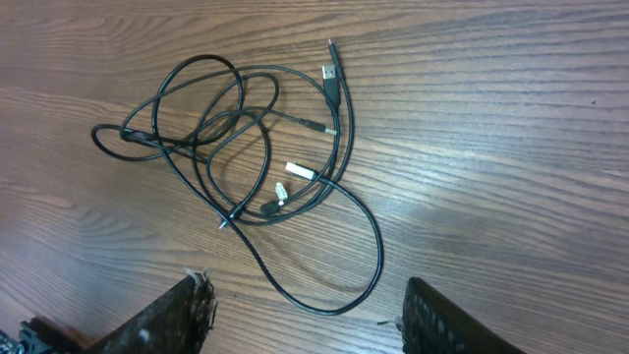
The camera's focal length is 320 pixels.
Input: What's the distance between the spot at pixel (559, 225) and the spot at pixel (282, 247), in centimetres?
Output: Roughly 24.6 centimetres in a straight line.
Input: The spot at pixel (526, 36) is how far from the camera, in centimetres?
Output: The depth is 25.6 centimetres.
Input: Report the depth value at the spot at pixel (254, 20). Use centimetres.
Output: About 36.4 centimetres.
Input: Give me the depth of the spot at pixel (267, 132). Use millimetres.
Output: Depth: 352 millimetres.
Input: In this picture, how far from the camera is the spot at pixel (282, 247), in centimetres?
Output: I'd say 34.1 centimetres.
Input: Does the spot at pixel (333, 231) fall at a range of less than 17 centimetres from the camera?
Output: No
